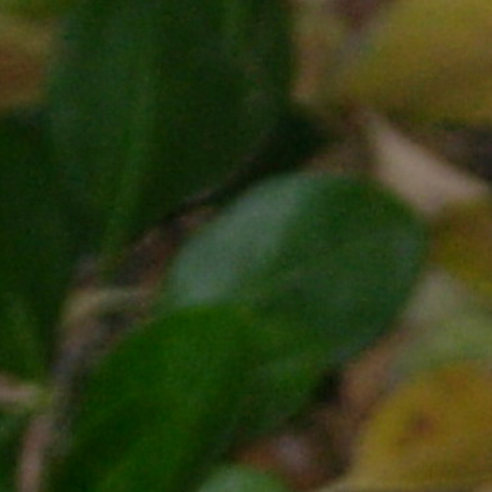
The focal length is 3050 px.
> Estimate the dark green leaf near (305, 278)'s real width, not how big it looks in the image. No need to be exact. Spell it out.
Two centimetres.
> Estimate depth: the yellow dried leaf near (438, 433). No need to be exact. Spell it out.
Thirty-three centimetres.
